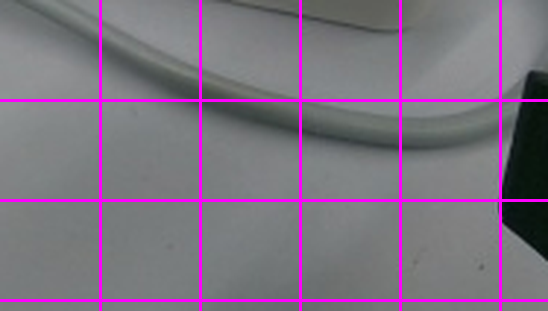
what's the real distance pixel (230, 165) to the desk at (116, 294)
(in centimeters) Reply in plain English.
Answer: roughly 4.3 cm
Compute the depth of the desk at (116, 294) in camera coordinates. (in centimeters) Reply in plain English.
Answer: Looks like 15.5 cm.
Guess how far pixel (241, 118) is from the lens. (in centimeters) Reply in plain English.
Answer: The camera is 17.1 cm from pixel (241, 118).
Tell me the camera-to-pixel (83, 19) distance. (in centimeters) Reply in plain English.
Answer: 17.1 cm, roughly.
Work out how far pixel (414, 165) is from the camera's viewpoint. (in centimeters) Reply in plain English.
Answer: Estimated at 16.6 cm.
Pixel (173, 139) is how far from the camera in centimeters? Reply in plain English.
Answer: Close to 16.9 cm.
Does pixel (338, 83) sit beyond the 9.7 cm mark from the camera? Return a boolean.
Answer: true
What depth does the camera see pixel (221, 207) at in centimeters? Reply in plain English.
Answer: It's 16.3 cm away.
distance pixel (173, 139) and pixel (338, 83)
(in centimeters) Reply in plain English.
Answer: About 4.6 cm.
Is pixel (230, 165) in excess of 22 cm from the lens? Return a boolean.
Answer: false
